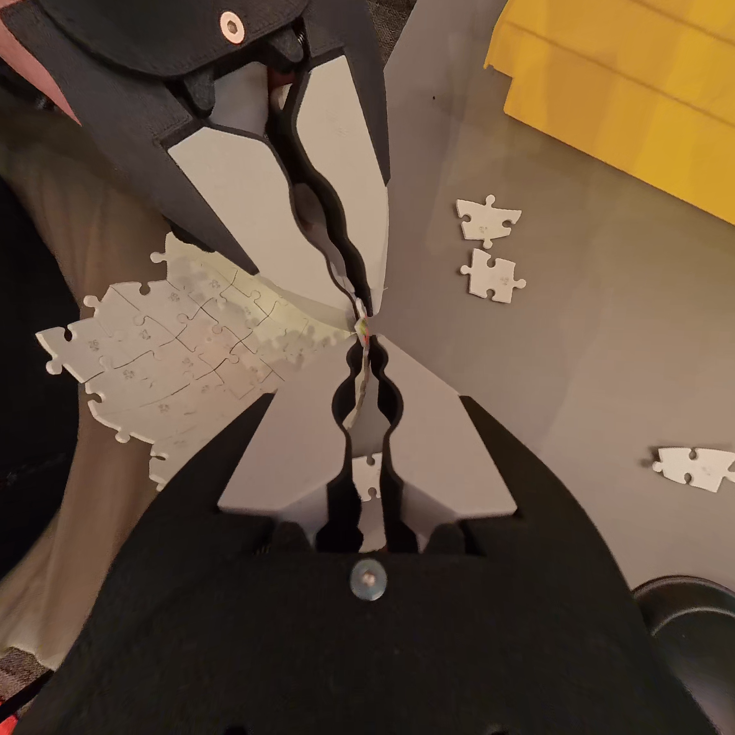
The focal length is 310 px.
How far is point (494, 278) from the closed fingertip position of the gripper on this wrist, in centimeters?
9.9

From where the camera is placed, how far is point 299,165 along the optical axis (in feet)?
0.362

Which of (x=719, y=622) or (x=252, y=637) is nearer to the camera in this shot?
(x=252, y=637)

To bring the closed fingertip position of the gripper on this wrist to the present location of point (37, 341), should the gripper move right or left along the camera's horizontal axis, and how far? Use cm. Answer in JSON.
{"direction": "left", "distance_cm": 20.1}

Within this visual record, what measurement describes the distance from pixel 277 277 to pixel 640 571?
255 mm

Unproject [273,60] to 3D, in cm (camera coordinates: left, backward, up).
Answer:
(2.9, -9.5, 9.5)

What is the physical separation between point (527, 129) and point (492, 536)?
24.7 centimetres

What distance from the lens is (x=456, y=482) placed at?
70 mm

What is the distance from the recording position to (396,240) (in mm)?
203

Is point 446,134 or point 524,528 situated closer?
point 524,528

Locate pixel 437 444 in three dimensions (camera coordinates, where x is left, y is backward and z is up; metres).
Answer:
(-0.018, -0.079, -0.020)

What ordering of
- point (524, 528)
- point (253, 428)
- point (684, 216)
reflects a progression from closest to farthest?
point (524, 528) → point (253, 428) → point (684, 216)

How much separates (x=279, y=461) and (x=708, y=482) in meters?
0.244

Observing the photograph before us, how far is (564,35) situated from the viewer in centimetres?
14.4

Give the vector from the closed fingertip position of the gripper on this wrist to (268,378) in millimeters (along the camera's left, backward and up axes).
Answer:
(61, -35, -21)

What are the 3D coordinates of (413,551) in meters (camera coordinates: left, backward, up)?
(-0.028, -0.190, -0.113)

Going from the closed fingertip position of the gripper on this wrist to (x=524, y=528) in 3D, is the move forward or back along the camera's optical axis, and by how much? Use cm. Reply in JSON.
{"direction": "back", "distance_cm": 9.1}

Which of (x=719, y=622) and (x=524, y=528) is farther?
(x=719, y=622)

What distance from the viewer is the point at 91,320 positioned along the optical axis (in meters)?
0.145

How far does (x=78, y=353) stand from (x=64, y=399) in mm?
99

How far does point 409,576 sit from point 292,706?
0.071 ft

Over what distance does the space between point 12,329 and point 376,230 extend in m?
0.214

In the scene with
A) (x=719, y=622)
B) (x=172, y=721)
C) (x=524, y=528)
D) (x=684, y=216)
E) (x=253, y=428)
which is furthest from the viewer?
(x=684, y=216)

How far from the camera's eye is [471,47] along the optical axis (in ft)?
0.674

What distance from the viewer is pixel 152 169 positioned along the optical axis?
8.6 cm

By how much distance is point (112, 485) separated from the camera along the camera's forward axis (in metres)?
0.220

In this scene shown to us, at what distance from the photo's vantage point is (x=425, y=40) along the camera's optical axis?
0.208 metres
